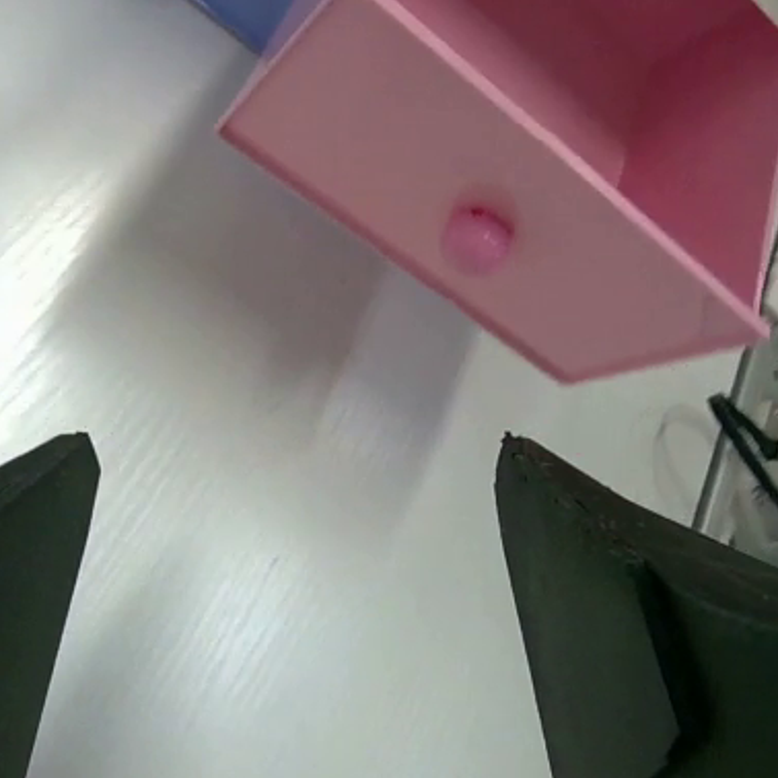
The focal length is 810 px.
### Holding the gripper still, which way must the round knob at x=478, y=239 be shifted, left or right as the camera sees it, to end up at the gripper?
left

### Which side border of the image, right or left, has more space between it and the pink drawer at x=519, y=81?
left

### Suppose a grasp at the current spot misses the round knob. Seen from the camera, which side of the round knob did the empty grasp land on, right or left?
left

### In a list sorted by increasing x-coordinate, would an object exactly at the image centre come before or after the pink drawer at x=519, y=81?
before

